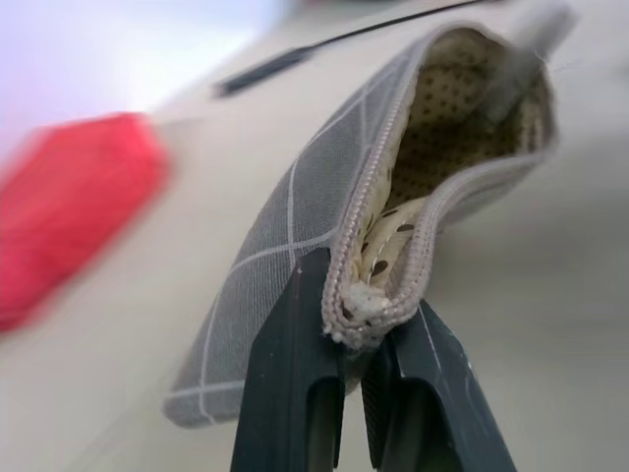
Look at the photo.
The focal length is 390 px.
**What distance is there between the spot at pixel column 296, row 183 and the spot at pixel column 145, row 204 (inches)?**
The actual distance between the spot at pixel column 296, row 183 and the spot at pixel column 145, row 204 is close to 12.9 in.

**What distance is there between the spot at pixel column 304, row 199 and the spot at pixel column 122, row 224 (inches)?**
The actual distance between the spot at pixel column 304, row 199 and the spot at pixel column 122, row 224 is close to 12.5 in.

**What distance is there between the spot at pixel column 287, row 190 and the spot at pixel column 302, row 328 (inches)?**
The actual distance between the spot at pixel column 287, row 190 and the spot at pixel column 302, row 328 is close to 2.7 in.

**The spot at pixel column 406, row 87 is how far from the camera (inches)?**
Looking through the camera, the spot at pixel column 406, row 87 is about 4.2 in away.

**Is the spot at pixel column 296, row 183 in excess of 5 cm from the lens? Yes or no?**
yes

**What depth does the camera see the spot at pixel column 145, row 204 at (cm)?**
The spot at pixel column 145, row 204 lies at roughly 39.9 cm from the camera.

